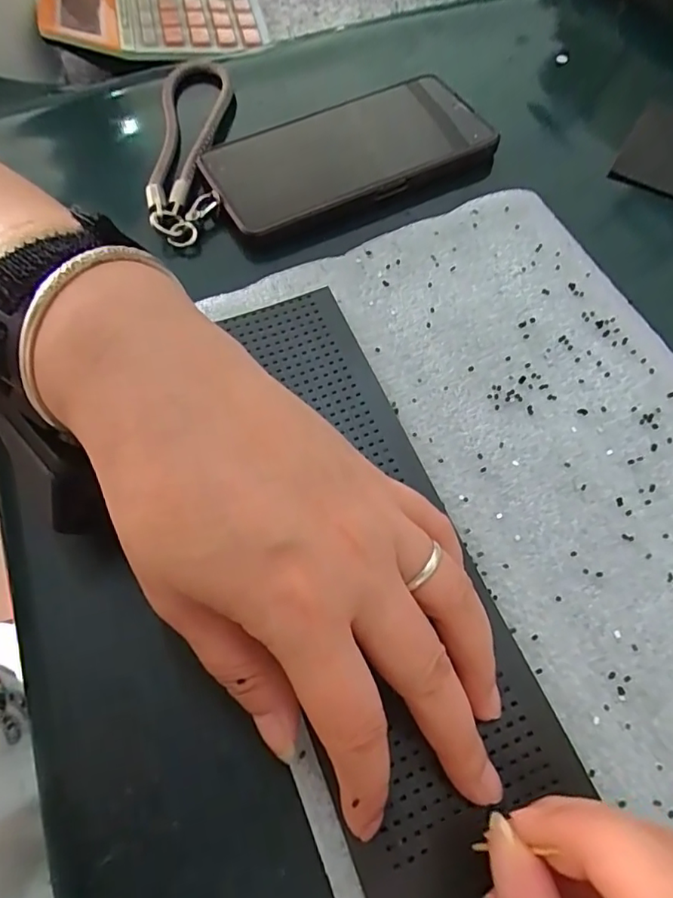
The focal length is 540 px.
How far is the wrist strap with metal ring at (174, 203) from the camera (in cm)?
32.4
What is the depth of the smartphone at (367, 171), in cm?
31.6
